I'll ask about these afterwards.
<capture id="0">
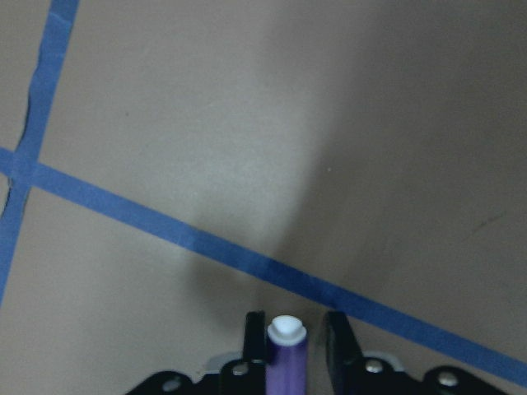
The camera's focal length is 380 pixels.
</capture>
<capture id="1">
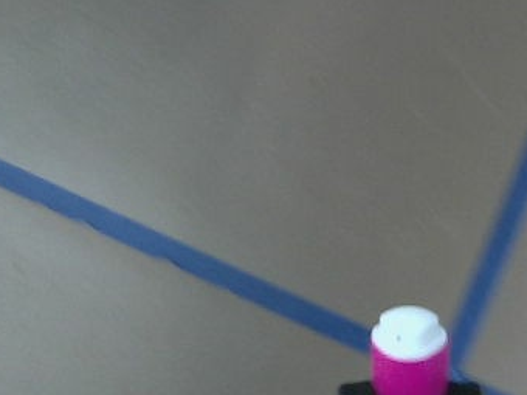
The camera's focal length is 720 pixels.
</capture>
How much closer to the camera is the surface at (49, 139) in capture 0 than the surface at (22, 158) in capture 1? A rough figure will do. 159 mm
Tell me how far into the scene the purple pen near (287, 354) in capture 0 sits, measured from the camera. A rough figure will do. 146 mm
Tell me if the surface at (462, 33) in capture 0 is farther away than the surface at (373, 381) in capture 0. yes
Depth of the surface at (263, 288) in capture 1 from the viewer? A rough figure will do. 289 mm
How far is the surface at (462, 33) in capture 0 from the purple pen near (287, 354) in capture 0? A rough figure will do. 130 mm
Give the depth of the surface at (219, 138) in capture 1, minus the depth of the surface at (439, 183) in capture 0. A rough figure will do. 149 mm
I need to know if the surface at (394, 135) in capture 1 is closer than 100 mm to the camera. no
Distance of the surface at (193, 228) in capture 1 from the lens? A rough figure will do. 294 mm
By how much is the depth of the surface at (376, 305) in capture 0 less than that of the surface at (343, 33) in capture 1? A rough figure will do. 126 mm
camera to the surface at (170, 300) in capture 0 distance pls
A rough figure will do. 158 mm
